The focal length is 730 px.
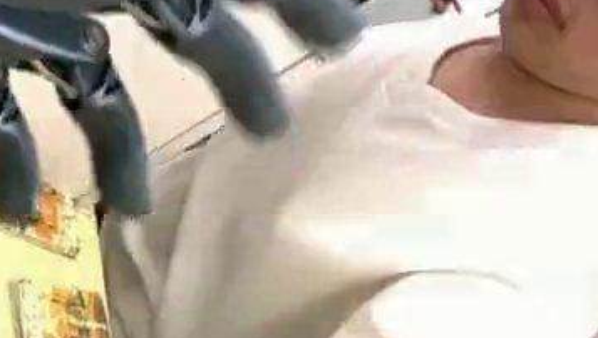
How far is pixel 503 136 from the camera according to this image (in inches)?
21.83

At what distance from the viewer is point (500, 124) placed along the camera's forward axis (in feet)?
1.828

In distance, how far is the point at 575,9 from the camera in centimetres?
52.2

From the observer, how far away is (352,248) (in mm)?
543

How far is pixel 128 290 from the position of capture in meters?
0.666

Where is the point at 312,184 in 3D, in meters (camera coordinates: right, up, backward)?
(0.008, -0.012, -0.581)

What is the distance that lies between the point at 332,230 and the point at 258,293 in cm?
8.0

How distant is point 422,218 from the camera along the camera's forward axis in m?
0.537

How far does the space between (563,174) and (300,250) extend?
191mm

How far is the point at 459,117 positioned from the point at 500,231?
0.302 ft

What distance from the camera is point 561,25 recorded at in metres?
0.530

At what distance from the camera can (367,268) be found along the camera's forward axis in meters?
0.535

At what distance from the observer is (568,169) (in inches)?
21.62

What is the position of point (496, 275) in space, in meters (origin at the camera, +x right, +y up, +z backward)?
(0.127, -0.070, -0.509)

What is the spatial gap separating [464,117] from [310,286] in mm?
169

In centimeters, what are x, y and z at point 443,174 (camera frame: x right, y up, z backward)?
(10.0, -0.4, -55.0)

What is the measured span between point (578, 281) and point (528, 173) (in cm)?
8.0
